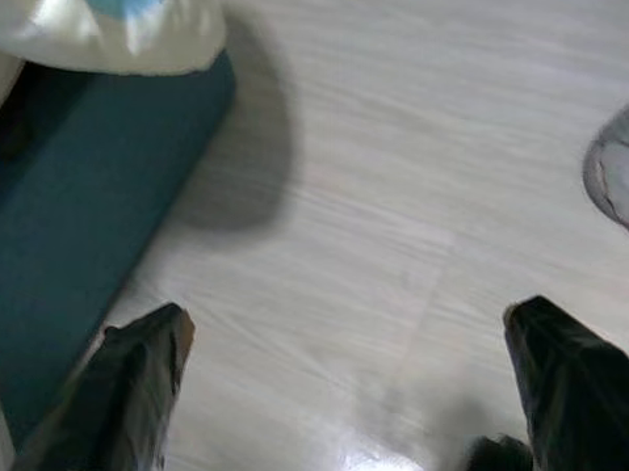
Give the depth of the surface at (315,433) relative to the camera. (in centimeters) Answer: 49.1
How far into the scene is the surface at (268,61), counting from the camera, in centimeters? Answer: 68.2
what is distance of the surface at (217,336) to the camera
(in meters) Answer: 0.549
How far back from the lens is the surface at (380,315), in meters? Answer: 0.520
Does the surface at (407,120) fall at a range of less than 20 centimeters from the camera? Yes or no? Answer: no
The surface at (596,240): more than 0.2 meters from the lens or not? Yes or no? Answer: yes
